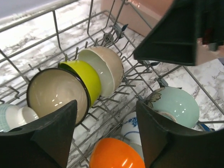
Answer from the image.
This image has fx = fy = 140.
Estimate how far from the lens the surface at 191,110 is. Measure in m. About 0.288 meters
Can you tell how far the yellow-green bowl at 85,74 is from the camera in m? About 0.258 meters
Which has the larger distance to the camera, the beige bowl at 110,66 or the surface at 51,12? The surface at 51,12
Determine whether the orange bowl at 115,156 or the dark teal bowl at 56,93 is closer to the camera. The orange bowl
Along the viewing direction, how far away is the blue-flowered white bowl at 130,129 in m? About 0.274 meters
